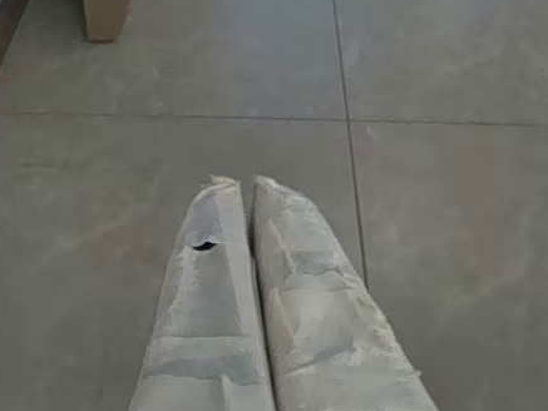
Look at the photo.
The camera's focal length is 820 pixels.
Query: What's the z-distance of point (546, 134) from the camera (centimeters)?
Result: Estimated at 134.1 cm.
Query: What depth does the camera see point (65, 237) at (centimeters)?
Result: It's about 110.9 cm away.
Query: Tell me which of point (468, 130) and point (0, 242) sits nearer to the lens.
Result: The closer one is point (0, 242).
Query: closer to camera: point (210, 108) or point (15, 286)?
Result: Point (15, 286) is nearer the lens.
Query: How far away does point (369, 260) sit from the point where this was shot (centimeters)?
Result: Around 110.9 cm.
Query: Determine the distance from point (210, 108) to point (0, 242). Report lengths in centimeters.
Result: Estimated: 42.9 cm.
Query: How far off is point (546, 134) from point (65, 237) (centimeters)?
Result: That's roughly 75.9 cm.
